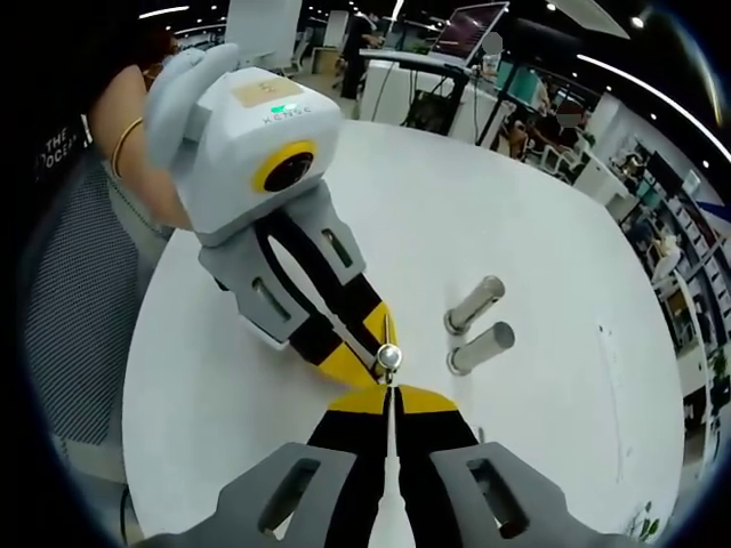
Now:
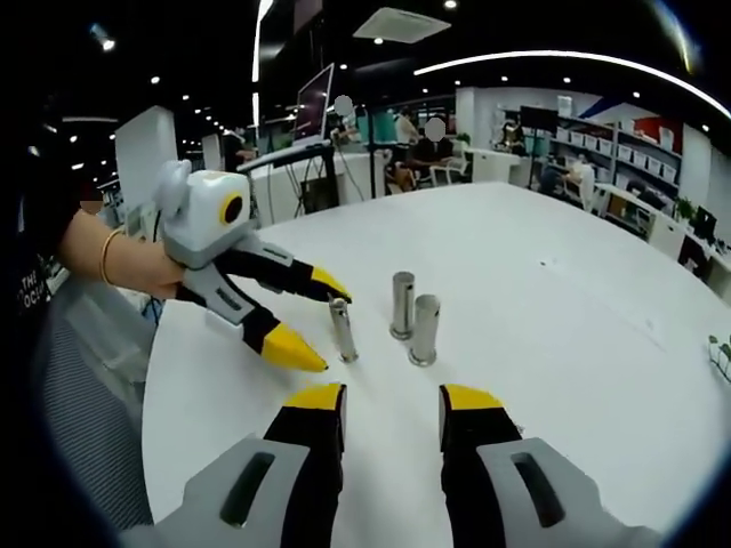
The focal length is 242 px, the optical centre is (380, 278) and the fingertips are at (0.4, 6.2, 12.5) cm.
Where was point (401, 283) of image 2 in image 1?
[488, 292]
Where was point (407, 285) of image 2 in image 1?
[492, 298]
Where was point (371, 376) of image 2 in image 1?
[406, 361]
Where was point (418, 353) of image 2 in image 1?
[458, 361]
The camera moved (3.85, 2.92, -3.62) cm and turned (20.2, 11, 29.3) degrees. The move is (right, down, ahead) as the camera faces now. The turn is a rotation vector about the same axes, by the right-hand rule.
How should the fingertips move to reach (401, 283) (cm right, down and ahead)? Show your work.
Match in image 1: (488, 292)
Lens distortion: too large to triangulate
Depth ≈ 20.0 cm
Right of the camera = (x - centre x) · depth / focal length = (401 - 380) · 20.0 / 242 = 1.7 cm
Down from the camera = (y - centre y) · depth / focal length = (283 - 278) · 20.0 / 242 = 0.4 cm
From the fingertips = (right, down, depth) - fingertips = (1.7, 0.4, 20.0) - (0.4, 6.2, 12.5) = (1.3, -5.8, 7.5) cm
Would closing now pinch that exact spot? no
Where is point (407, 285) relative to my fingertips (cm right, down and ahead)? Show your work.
Match in image 1: (492, 298)
Lens distortion: too large to triangulate
Depth ≈ 20.0 cm
Right of the camera = (x - centre x) · depth / focal length = (407 - 380) · 20.0 / 242 = 2.2 cm
Down from the camera = (y - centre y) · depth / focal length = (285 - 278) · 20.0 / 242 = 0.6 cm
From the fingertips = (right, down, depth) - fingertips = (2.2, 0.6, 20.0) - (0.4, 6.2, 12.5) = (1.8, -5.6, 7.5) cm
Would closing now pinch that exact spot? no
